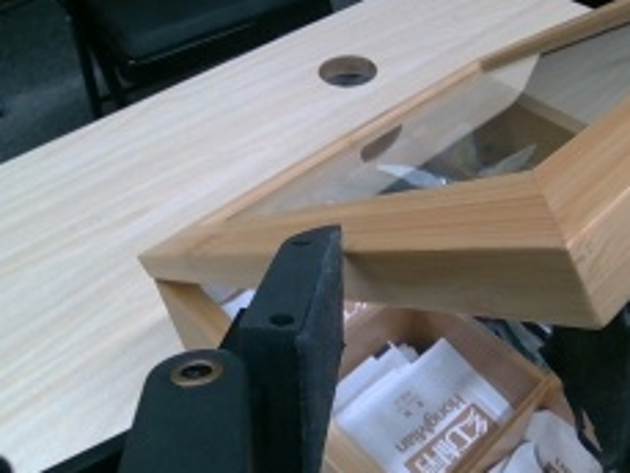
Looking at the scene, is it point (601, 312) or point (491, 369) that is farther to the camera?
point (491, 369)

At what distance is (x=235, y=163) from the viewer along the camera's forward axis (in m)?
0.437

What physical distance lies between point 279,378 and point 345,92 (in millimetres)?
436

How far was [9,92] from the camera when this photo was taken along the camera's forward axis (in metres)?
1.729

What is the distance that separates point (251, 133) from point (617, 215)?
39.9 cm

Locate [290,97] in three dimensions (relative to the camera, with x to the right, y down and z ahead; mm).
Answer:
(-18, -111, 488)

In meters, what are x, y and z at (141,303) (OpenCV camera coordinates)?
(-0.097, 0.039, 0.356)

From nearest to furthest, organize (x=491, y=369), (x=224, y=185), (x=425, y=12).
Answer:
1. (x=491, y=369)
2. (x=224, y=185)
3. (x=425, y=12)

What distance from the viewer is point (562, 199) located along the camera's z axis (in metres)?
0.085

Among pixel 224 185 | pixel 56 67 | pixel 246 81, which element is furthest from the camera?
pixel 56 67

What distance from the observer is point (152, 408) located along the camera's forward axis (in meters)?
0.067

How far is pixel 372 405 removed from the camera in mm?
237

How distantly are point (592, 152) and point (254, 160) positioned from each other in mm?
356

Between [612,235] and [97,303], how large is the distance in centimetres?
32.8

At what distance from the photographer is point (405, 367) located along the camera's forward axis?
253 mm

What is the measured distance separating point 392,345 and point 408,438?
45mm

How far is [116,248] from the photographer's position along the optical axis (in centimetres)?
38.8

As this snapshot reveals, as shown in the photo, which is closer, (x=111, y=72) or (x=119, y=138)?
(x=119, y=138)

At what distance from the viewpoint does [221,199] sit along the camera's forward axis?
0.412 metres

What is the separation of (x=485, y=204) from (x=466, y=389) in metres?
0.166

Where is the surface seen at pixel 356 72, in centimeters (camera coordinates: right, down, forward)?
(3.7, -14.2, 52.1)

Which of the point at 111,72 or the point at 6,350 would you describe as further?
the point at 111,72

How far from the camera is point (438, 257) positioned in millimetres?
94
